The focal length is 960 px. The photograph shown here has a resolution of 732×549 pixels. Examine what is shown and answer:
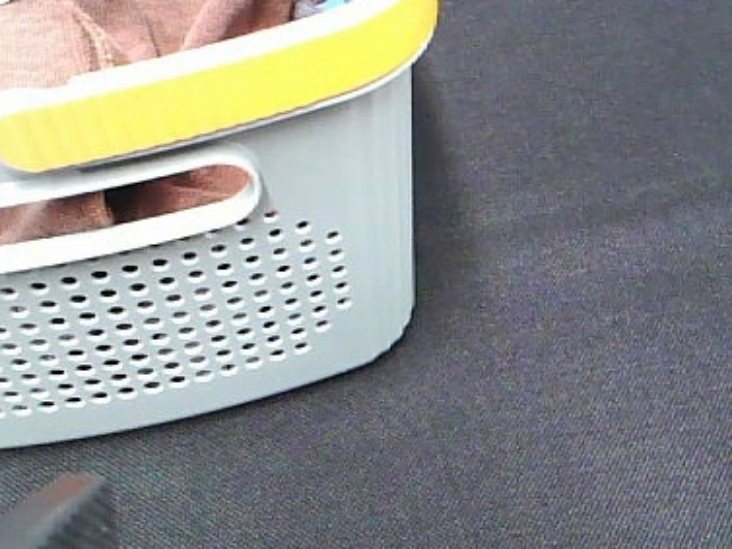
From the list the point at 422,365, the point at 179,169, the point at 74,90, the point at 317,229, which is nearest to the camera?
the point at 74,90

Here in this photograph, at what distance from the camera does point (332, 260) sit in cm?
37.0

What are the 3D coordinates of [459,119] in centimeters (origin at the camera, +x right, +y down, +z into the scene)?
(5.3, -8.8, 54.4)

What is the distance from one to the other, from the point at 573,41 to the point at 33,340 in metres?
0.370

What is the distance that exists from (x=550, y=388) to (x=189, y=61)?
224 mm

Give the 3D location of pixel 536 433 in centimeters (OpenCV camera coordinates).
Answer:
(7.4, 6.9, 40.8)

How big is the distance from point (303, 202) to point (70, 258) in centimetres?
8.0

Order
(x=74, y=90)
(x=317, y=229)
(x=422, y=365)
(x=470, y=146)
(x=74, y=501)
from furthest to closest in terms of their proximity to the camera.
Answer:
(x=470, y=146), (x=422, y=365), (x=317, y=229), (x=74, y=90), (x=74, y=501)

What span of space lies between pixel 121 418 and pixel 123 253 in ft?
0.341

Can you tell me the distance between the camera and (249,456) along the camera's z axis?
0.414 metres

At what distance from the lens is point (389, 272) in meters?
0.395

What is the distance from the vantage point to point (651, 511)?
381 millimetres

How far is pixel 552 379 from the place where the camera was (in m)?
0.426

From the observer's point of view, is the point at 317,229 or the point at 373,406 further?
the point at 373,406

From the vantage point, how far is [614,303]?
45.0 cm

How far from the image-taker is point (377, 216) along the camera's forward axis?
364mm

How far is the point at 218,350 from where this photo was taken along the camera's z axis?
392mm

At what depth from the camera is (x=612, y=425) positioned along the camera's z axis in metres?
0.408

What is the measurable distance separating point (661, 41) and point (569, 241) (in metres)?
0.175

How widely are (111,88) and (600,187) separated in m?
0.298

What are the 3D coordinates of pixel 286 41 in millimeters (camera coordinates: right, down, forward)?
(-23, -68, 283)

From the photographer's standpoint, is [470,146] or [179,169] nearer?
[179,169]

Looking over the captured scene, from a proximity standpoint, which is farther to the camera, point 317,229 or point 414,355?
point 414,355
